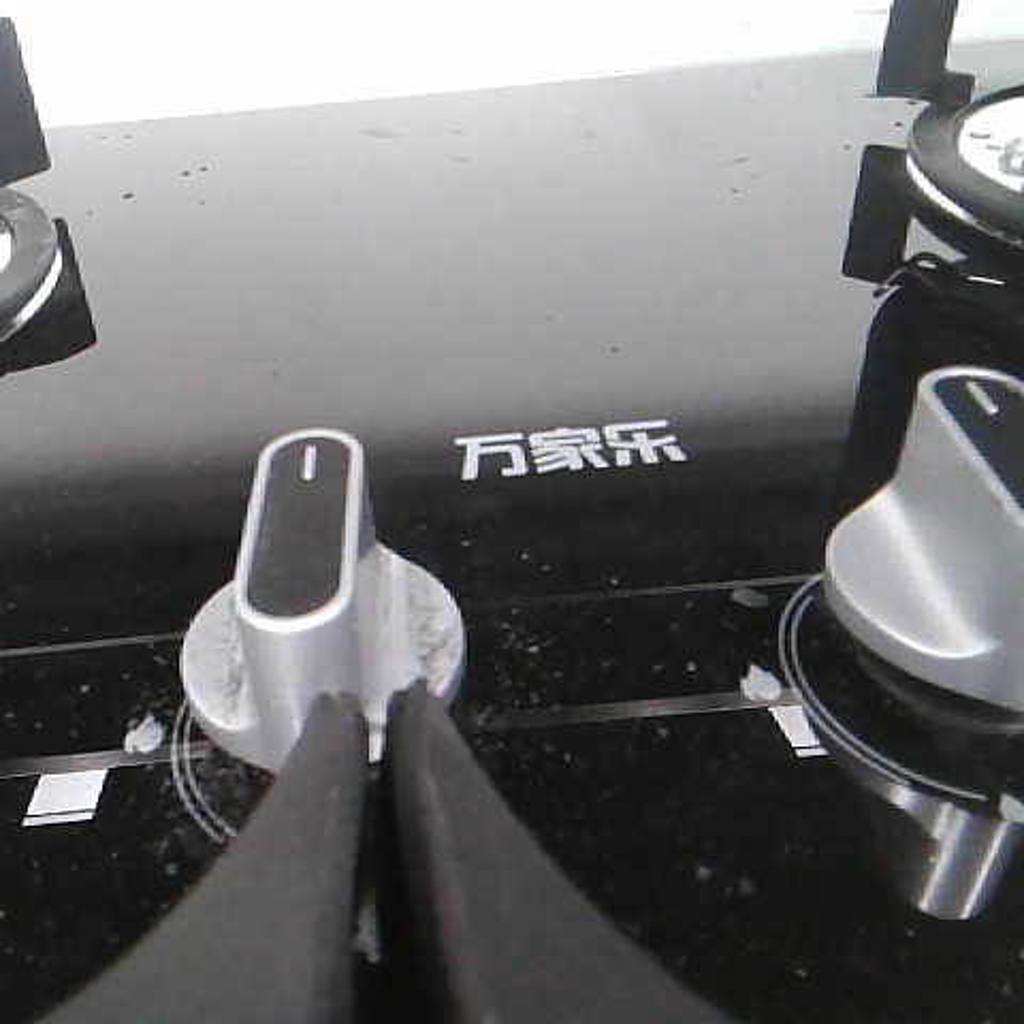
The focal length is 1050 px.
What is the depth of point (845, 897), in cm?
14.5
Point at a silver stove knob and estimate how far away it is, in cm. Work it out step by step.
Position in the image: (941, 566)
Opposite edges: (941, 370), (941, 685)
Span in the image = 685 - 370 = 315 px
Actual span ≈ 5.1 cm
Depth = focal length × actual span / span in the image = 1050 × 5.1 / 315 = 17.0 cm
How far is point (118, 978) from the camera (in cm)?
5.7
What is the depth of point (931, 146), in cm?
33.5
